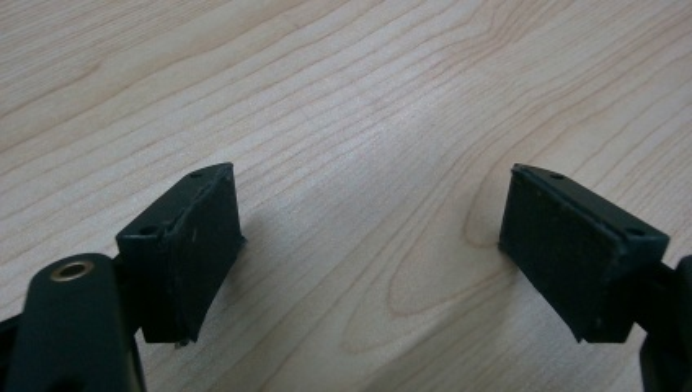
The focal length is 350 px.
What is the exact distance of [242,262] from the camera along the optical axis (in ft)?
0.341

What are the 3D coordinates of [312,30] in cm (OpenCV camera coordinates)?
(-1.2, -6.3, 13.5)

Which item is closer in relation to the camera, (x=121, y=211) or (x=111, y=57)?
(x=121, y=211)

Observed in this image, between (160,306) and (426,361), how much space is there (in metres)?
0.069

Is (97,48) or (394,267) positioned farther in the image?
(97,48)

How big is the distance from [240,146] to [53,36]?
91 millimetres

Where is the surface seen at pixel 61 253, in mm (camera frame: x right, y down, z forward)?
(-84, 17, 103)

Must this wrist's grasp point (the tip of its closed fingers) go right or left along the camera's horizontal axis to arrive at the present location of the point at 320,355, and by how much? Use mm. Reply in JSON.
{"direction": "left", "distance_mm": 17}

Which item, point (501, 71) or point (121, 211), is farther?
point (501, 71)

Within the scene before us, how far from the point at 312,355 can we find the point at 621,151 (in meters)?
0.118

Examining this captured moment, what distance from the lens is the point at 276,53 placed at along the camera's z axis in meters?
0.130

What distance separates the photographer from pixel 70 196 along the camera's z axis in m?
0.109

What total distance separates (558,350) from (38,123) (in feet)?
0.582

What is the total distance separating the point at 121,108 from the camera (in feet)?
0.391

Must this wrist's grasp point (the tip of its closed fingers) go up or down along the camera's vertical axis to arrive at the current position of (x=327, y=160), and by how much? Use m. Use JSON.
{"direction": "up", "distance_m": 0.018}

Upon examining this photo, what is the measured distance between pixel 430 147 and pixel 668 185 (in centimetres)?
7.8

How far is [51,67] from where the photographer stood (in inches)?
5.02

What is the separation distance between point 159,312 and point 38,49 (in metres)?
0.127

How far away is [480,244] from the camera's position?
107 mm

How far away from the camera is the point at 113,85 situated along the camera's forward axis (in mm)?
124

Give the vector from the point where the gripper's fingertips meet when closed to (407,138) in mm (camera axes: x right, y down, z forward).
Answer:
(10, -26, 6)

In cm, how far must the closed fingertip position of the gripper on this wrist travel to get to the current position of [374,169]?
1.5

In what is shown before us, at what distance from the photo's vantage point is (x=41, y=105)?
0.119m

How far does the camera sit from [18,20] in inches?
5.38

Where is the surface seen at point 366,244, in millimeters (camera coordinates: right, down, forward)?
(7, 15, 106)
